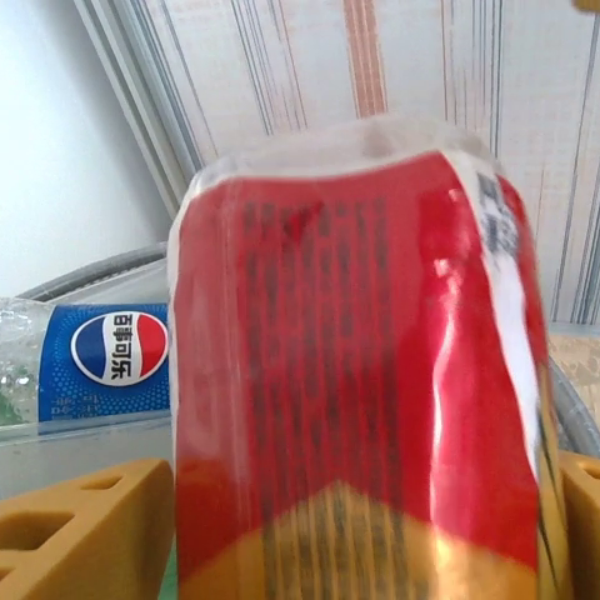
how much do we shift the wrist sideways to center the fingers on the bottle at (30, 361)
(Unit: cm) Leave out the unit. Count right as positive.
-8.9
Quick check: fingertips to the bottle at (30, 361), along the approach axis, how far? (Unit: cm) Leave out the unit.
4.4
